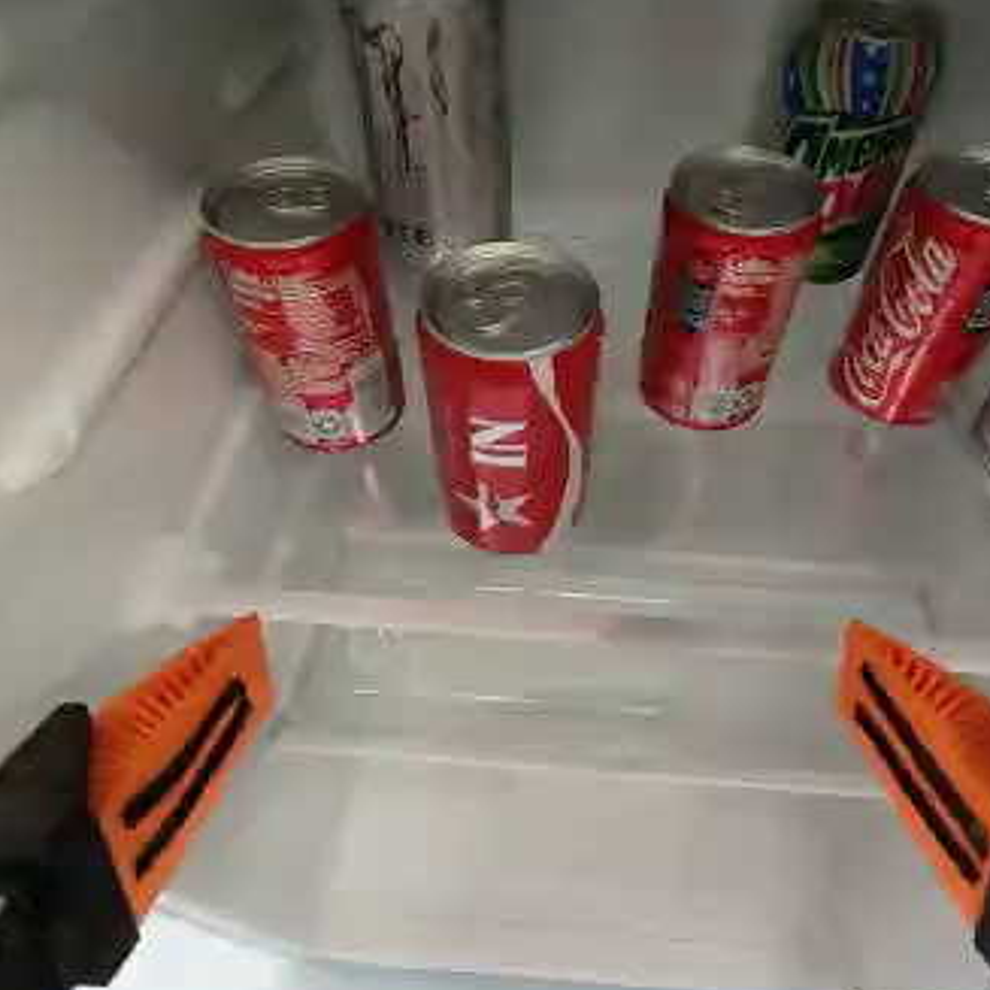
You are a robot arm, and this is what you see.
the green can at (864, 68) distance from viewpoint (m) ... 0.30
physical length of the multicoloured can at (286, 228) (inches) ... 4
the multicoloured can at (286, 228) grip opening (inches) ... 2
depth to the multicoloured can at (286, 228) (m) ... 0.23
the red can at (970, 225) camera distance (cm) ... 25
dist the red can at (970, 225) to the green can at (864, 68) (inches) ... 4
